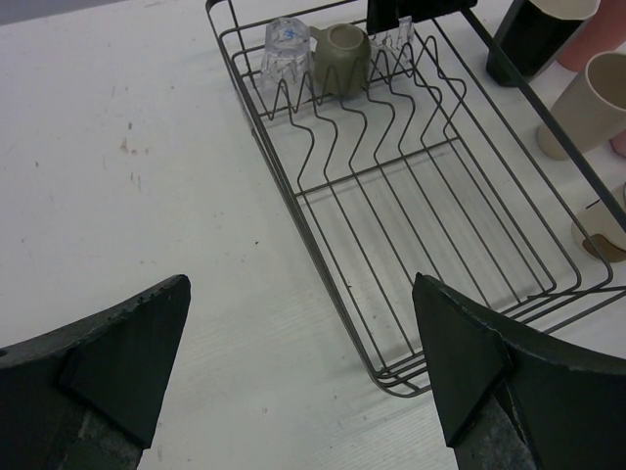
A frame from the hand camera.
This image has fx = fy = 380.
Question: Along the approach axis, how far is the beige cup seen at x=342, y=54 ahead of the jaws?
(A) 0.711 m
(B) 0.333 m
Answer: B

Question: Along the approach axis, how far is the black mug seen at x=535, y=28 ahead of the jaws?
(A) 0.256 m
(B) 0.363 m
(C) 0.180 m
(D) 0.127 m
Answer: B

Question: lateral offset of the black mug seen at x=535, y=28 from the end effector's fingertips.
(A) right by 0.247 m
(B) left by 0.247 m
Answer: A

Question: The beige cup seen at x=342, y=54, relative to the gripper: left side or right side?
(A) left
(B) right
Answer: B

